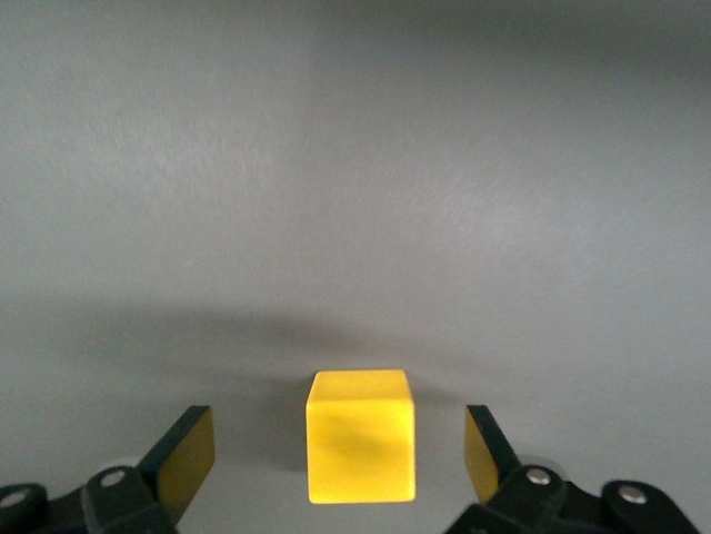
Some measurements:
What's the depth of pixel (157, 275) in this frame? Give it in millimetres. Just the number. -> 243
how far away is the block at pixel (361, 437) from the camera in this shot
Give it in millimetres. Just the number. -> 196
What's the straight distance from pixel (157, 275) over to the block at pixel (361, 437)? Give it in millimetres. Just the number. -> 145
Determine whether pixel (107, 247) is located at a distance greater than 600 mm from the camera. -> No
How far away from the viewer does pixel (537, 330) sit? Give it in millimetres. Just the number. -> 246
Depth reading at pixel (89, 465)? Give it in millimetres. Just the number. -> 248
